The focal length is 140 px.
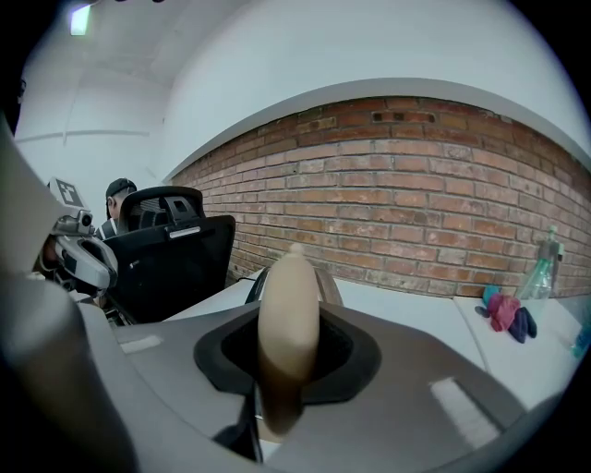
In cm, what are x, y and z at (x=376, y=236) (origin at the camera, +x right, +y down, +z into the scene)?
(29.4, 1.5, 45.5)

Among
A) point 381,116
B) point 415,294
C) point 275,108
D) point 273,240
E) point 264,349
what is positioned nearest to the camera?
point 264,349

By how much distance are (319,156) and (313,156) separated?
0.024m

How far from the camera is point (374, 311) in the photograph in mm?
355

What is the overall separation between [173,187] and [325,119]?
0.598 meters

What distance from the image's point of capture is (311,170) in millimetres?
539

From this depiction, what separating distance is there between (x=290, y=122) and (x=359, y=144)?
1.089 ft

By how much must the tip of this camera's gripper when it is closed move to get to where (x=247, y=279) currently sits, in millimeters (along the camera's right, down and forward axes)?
(-181, 145, 441)

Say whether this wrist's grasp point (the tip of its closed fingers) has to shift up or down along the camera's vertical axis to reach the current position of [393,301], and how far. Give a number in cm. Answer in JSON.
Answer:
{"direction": "down", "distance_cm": 18.3}

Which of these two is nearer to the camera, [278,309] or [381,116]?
[278,309]

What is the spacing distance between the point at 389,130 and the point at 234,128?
2.235ft

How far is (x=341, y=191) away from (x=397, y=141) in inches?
10.59

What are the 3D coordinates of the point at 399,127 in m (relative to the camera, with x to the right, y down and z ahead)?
(0.361, -0.357, 0.341)

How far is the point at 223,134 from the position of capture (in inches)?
24.35

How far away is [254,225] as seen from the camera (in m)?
0.761

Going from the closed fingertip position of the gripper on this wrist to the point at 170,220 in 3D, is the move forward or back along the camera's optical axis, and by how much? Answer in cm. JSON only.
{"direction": "forward", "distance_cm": 19.5}

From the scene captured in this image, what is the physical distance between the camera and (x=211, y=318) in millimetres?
61

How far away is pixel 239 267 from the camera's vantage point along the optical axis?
0.912 meters

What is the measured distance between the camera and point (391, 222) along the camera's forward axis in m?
0.420

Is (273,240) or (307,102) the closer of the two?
(307,102)

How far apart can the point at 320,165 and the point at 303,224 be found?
0.821 ft

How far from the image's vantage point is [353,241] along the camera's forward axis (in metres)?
0.502

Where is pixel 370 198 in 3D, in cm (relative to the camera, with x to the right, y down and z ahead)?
(27.0, -11.7, 44.5)

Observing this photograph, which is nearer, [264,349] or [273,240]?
[264,349]

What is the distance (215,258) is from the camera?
1.698 ft

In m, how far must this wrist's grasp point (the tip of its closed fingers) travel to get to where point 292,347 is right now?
0.048

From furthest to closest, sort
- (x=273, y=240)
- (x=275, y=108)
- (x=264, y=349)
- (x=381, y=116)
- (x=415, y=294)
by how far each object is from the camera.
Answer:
(x=273, y=240)
(x=275, y=108)
(x=415, y=294)
(x=381, y=116)
(x=264, y=349)
